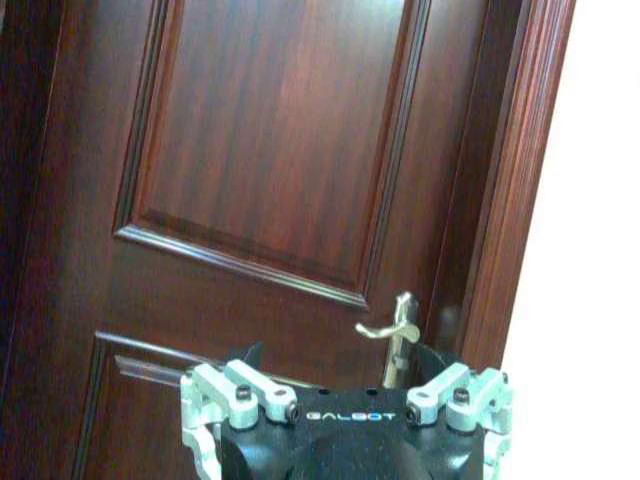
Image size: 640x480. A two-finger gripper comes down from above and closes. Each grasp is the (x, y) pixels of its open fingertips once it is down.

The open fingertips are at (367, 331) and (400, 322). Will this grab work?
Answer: No

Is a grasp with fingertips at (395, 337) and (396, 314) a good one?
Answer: Yes

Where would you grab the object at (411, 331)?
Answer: [[380, 340], [383, 314]]

